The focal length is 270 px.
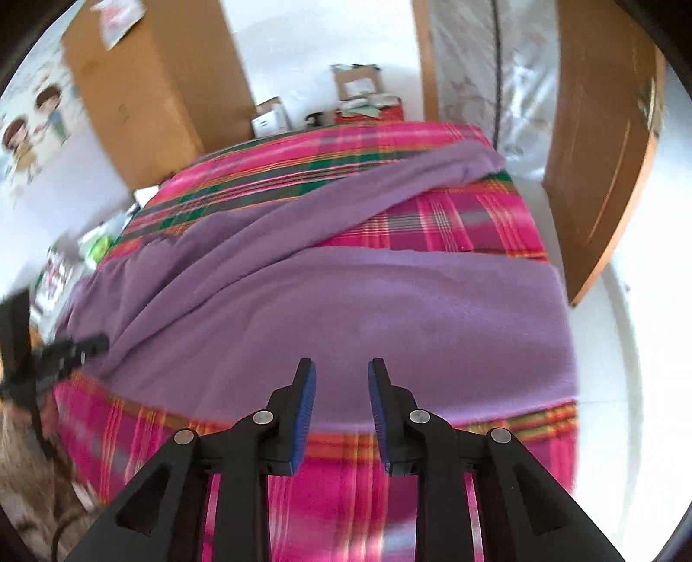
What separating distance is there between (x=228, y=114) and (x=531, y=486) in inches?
62.10

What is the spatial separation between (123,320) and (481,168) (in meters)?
0.488

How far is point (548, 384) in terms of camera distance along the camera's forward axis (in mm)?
144

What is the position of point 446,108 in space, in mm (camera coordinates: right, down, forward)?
(628, -1169, 1260)

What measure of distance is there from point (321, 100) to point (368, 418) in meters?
1.544

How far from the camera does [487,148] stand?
316 mm

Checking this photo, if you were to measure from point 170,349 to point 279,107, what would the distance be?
1.501m

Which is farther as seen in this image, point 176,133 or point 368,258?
point 176,133

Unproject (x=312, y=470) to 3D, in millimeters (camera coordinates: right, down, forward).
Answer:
(-21, 115, 150)

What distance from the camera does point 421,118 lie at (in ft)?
3.711

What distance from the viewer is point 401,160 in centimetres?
36.6

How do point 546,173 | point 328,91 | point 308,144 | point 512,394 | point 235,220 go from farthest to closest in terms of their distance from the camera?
point 546,173 > point 328,91 > point 308,144 > point 235,220 > point 512,394

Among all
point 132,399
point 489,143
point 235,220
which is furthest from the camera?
point 489,143

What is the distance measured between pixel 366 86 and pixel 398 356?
1.284 metres

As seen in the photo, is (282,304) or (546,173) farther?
(546,173)

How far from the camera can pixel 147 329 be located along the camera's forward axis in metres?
0.233

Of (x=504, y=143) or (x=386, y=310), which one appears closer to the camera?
(x=386, y=310)

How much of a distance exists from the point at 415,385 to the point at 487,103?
177.4 cm

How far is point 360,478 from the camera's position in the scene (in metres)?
0.142

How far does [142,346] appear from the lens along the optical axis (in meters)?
0.234

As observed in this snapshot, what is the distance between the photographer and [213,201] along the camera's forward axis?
1.320 feet

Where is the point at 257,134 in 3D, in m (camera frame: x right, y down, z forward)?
(-0.504, -0.938, 1.271)

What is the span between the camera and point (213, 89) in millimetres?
896
